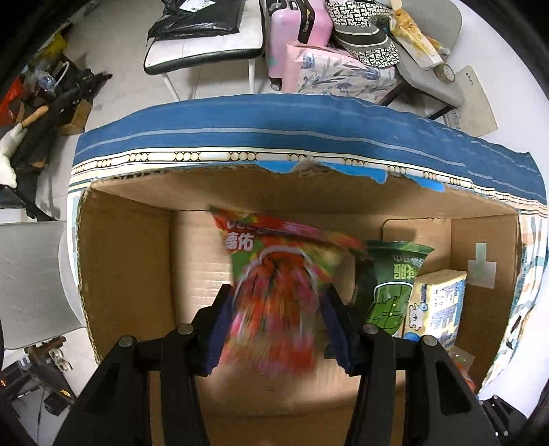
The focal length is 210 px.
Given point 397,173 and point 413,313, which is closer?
point 397,173

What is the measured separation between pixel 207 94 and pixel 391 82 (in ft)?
2.882

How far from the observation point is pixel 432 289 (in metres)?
0.146

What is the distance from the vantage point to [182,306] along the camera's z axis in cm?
17.1

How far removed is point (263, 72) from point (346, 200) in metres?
1.066

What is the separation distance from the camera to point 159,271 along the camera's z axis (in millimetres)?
148

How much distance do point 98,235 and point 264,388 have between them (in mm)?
206

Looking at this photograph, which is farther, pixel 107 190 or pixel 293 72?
pixel 293 72

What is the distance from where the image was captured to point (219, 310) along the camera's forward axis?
9.1 cm

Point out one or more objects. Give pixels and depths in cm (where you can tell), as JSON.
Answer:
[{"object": "red-and-green candy bag", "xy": [278, 292], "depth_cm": 15.1}, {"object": "chair", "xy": [428, 69]}, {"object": "folding table", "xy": [205, 51]}, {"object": "green bag", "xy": [391, 292], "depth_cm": 13.8}, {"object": "cardboard box", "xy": [124, 260], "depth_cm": 10.2}, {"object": "pink suitcase", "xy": [294, 31]}]

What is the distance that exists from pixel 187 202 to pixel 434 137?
0.296 metres

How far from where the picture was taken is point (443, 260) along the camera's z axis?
0.642 ft

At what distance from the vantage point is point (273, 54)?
0.606 m

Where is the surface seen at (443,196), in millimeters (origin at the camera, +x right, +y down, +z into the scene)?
(97, -21, 93)

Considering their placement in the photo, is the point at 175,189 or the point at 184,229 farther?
the point at 184,229

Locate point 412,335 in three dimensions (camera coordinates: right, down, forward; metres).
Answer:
(0.141, 0.106, 0.166)

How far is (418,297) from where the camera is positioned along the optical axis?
0.165m

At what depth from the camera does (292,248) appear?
0.494 feet
